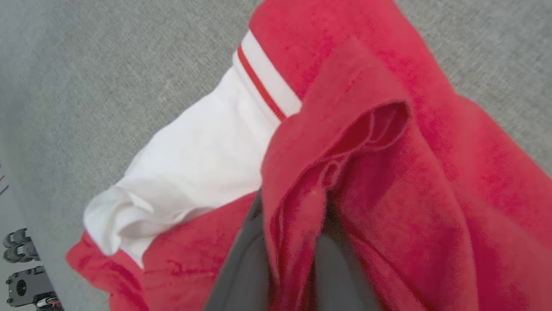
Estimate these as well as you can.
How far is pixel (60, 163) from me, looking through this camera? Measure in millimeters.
187 millimeters

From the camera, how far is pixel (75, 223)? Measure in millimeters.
176 millimeters

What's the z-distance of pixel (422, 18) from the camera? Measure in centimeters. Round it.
11 centimeters

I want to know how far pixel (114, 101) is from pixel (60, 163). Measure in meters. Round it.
0.06 meters

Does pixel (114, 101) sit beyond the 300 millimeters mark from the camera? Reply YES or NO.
NO

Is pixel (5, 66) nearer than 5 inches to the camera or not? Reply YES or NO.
NO

